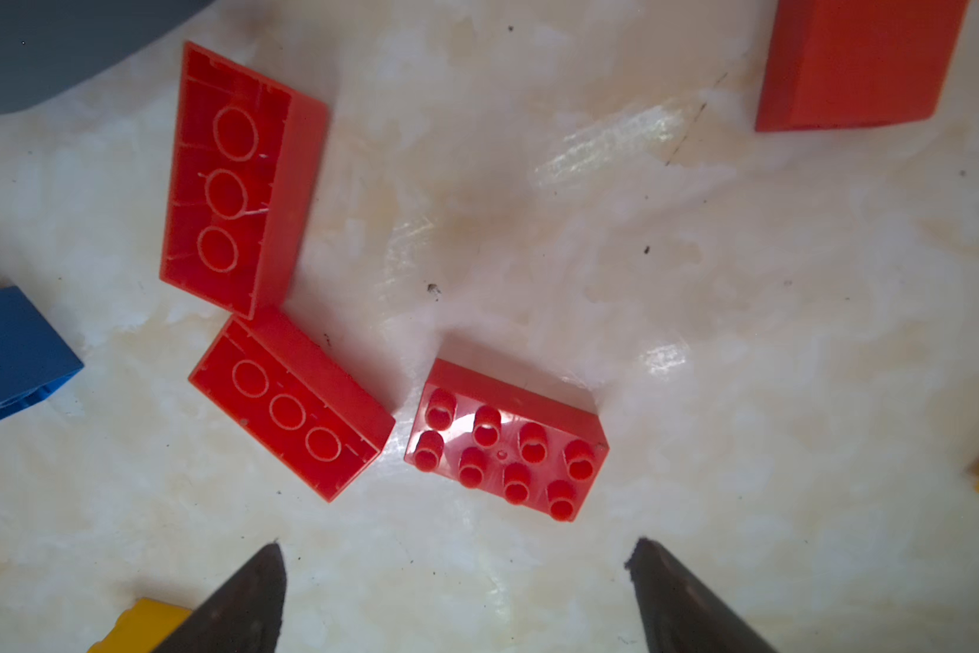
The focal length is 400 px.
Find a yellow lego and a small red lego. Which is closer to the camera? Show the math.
Yellow lego: pixel (143, 626), depth ≈ 20.0 cm
Small red lego: pixel (266, 373), depth ≈ 13.4 cm
Compare the depths: 13.4 < 20.0
Answer: small red lego
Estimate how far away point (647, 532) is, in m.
0.159
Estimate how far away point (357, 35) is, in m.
0.117
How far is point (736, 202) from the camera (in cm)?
11.8
